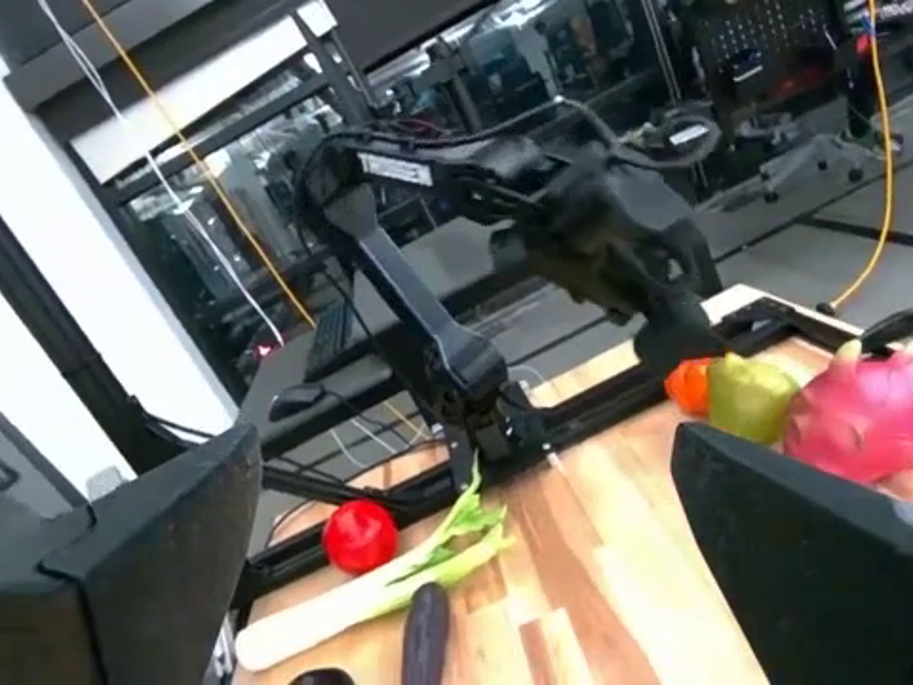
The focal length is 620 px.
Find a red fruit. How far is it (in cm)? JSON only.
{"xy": [360, 529], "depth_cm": 66.9}
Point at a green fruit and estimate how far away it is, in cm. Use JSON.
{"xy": [754, 389], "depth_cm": 54.9}
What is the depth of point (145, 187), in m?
3.410
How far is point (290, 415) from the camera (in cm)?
110.7
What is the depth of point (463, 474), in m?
0.719
